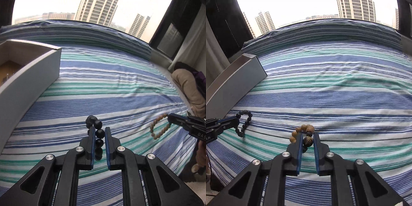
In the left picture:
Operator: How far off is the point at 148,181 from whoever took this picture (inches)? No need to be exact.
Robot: around 2 in
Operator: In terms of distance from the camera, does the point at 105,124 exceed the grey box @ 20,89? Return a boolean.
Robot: true
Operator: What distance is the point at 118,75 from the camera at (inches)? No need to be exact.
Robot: around 15 in
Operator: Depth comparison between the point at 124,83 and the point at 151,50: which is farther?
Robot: the point at 151,50
